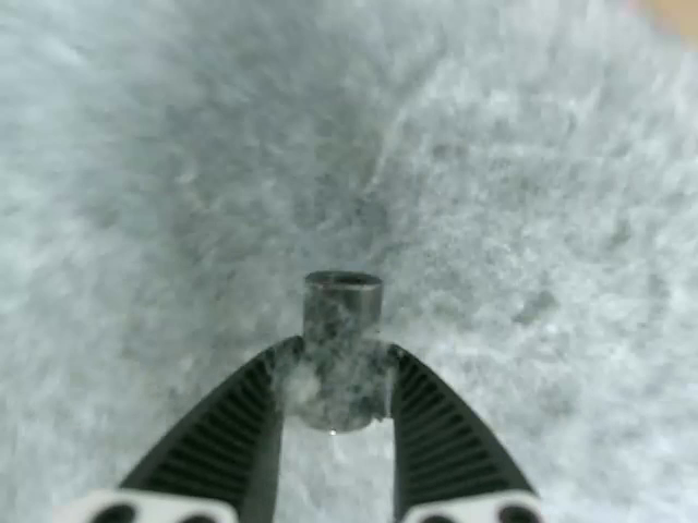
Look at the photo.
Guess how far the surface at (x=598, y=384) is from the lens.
About 15.0 centimeters
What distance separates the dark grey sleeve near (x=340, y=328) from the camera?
About 10.9 centimeters
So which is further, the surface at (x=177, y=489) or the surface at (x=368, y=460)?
The surface at (x=368, y=460)
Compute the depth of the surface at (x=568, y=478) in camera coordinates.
About 15.2 centimeters
